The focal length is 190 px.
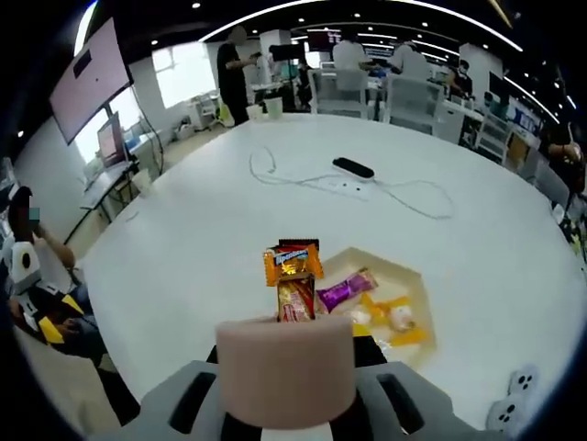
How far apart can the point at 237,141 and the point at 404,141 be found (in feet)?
2.179

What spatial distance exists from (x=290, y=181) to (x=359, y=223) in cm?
20.4

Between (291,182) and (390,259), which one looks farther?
(291,182)

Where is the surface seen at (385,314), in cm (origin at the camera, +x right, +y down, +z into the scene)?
(11.1, 11.0, 20.8)

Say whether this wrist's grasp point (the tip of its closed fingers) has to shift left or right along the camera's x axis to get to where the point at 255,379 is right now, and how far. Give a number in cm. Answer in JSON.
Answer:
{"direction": "left", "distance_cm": 2.3}

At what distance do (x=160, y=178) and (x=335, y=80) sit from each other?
1426mm

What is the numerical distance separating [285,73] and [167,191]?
12.326ft

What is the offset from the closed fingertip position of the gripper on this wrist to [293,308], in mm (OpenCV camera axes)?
(-14, -1, -6)

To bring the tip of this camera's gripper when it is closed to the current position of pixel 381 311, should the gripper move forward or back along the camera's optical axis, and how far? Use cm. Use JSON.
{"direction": "forward", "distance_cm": 8.3}

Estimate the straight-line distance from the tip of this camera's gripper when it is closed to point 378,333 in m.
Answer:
0.134

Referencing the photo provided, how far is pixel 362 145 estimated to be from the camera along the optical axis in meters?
0.573

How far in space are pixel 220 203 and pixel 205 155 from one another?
370 mm

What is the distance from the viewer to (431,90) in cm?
90.9

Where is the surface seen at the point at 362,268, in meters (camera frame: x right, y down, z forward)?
(0.096, 0.061, 0.267)

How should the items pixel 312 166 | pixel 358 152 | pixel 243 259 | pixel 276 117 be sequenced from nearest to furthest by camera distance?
pixel 243 259, pixel 312 166, pixel 358 152, pixel 276 117

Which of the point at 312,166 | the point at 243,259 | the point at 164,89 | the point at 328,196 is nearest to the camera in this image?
the point at 243,259

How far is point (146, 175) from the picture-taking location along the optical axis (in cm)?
50.3

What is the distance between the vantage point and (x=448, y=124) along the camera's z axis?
58.13 inches

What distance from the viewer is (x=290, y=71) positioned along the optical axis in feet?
9.205

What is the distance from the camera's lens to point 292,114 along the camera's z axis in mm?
930

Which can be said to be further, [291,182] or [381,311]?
[291,182]

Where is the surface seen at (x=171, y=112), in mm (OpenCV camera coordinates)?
(-2939, -2676, 3236)

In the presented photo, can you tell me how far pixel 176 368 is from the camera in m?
0.187

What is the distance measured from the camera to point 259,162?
1.811 ft

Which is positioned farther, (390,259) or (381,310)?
(390,259)

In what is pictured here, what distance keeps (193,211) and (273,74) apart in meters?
4.247

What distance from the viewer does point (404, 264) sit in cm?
27.6
